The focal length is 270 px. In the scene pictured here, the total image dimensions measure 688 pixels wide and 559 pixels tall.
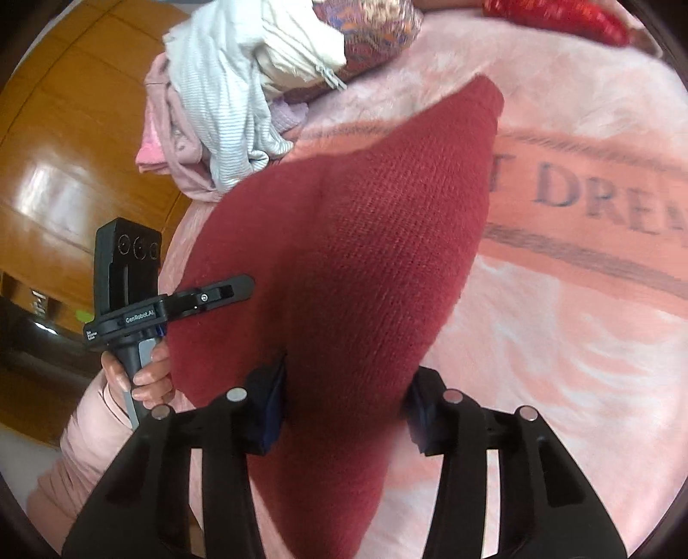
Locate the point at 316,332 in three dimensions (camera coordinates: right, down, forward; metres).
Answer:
(-0.010, 0.017, 0.091)

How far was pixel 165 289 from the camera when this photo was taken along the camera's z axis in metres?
0.575

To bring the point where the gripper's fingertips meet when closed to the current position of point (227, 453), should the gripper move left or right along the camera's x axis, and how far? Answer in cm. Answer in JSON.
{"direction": "left", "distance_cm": 3.2}

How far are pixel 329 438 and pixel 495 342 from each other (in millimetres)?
116

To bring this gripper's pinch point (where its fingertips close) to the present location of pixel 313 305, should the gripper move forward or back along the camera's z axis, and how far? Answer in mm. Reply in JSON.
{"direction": "back", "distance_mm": 37}

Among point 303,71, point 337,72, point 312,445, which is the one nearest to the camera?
point 312,445

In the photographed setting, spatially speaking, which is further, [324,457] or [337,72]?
[337,72]

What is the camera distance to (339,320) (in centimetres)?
8.7

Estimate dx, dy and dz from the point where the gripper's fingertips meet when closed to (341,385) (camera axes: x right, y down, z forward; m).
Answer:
(-0.003, -0.002, -0.044)

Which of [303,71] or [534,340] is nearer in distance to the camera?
[534,340]

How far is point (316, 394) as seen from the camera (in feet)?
0.293

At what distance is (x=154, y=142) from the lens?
43.3 centimetres

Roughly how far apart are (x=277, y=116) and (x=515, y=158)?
15.53 inches

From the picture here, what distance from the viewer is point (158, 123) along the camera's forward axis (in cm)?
39.0

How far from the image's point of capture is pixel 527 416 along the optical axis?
6.3cm

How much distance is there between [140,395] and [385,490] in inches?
8.75

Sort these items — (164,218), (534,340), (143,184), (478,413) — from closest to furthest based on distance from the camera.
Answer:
(478,413) < (534,340) < (143,184) < (164,218)

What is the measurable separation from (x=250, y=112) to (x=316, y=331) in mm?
395

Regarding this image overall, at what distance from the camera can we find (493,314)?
0.149m

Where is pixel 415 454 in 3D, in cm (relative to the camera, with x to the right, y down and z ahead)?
(4.7, 11.5, 14.6)

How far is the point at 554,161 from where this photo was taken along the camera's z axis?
0.442ft

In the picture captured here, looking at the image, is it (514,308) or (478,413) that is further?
(514,308)

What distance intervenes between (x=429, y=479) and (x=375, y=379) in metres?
0.118

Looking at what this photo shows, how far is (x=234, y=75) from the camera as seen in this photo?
10.60 inches

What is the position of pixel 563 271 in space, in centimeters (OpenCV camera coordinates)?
(13.6, -0.7, 12.3)

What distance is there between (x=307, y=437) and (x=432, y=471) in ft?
0.345

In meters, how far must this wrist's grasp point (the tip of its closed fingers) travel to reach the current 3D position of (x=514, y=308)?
0.107
